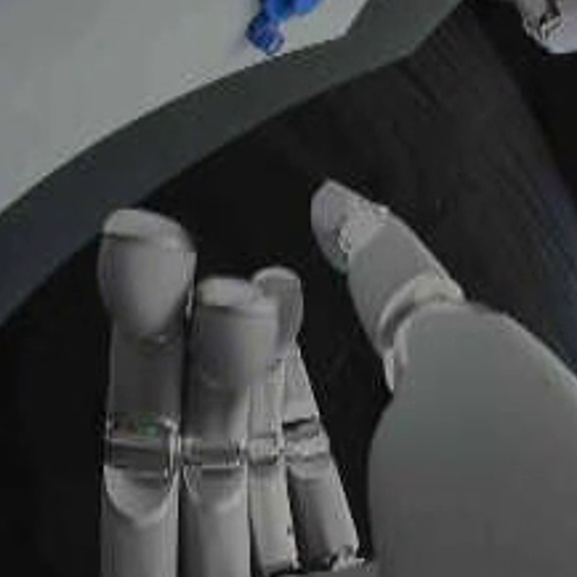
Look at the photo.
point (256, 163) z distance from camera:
0.920 metres
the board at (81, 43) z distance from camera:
0.137 metres
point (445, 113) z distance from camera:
1.471 metres
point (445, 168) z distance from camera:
1.363 metres
